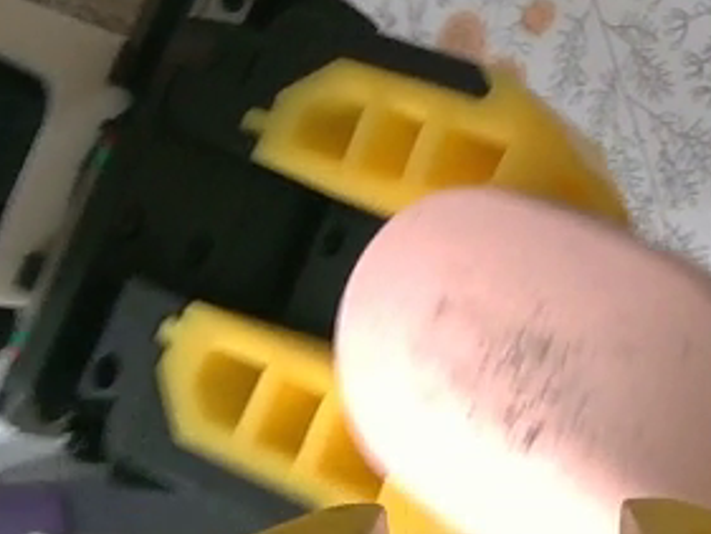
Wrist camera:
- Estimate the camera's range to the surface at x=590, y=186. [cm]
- 14.1 cm
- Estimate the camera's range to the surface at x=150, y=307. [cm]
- 16.3 cm
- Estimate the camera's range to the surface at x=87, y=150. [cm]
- 17.9 cm
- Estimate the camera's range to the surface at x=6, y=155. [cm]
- 14.7 cm
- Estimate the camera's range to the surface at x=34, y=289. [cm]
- 18.2 cm
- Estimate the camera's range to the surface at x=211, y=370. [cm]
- 15.6 cm
